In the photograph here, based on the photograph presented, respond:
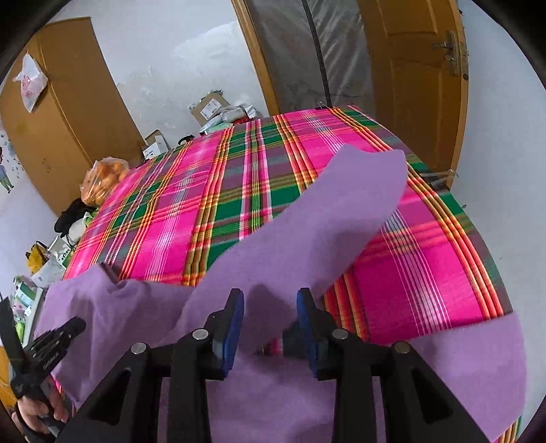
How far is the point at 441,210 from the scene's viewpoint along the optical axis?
0.181 meters

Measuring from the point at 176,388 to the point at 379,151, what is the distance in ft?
1.183

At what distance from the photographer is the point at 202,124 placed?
1085 mm

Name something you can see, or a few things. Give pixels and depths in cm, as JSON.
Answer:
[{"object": "purple sleeve", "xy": [344, 208], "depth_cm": 19.4}]

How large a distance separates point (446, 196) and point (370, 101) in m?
1.621

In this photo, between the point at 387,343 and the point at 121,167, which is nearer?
the point at 387,343

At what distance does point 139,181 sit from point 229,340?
0.571 meters

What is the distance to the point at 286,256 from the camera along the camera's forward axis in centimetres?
16.6

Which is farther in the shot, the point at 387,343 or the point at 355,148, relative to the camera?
the point at 355,148

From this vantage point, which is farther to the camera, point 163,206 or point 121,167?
point 121,167

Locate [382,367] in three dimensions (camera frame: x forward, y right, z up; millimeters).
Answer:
(61, 42, -49)

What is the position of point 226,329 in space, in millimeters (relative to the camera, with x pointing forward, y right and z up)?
(81, -19, -38)

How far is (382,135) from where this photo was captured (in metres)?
0.316

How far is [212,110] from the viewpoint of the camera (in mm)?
1031

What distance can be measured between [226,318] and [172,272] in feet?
0.547

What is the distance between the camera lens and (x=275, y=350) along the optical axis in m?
0.141

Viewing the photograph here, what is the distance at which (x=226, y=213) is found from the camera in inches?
10.63

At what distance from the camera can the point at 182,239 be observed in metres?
0.261
